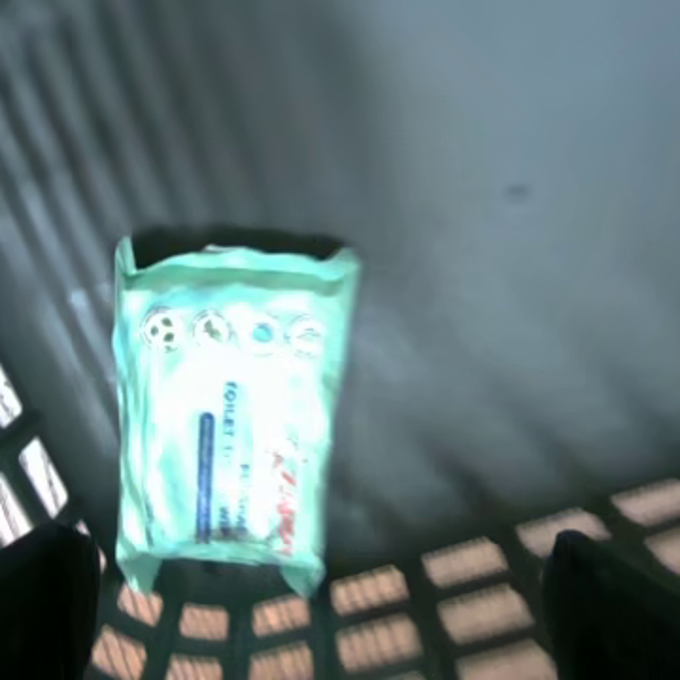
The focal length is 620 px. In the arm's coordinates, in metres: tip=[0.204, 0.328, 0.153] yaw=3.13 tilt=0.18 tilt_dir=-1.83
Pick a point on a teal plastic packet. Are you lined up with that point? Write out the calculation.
Teal plastic packet: at (231, 312)
Going straight down, the gripper lands at: (298, 348)
Error right in the picture ≈ -0.022 m
Error up in the picture ≈ 0.012 m
Picture right, in the arm's axes = (cos(yaw), sin(yaw)) = (cos(3.13), sin(3.13)) = (-1.000, 0.012)
Picture up, in the arm's axes = (-sin(yaw), cos(yaw)) = (-0.012, -1.000)
Move = error right · picture right + error up · picture up = -0.022 · (-1.000, 0.012) + 0.012 · (-0.012, -1.000) = (0.022, -0.012) m
New position = tip + move = (0.204, 0.328) + (0.022, -0.012) = (0.226, 0.316) m
Length of the move = √(0.022² + (-0.012)²) = 0.025 m
Lined up (within 0.02 m)? 0.025 ≥ 0.02, so no
